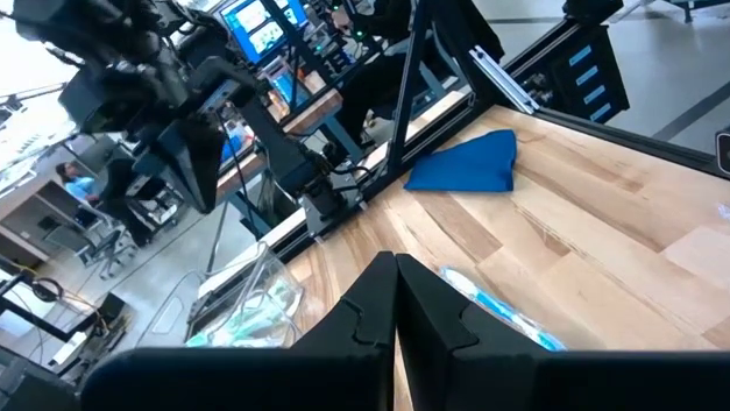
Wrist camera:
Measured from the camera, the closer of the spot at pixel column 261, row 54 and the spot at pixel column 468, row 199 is the spot at pixel column 468, row 199.
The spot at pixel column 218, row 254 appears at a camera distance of 3.45 m.
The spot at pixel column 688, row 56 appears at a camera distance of 1.73 m.
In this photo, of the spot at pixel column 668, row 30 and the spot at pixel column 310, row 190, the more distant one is the spot at pixel column 668, row 30.
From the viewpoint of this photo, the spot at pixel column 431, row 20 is 0.62 m away.
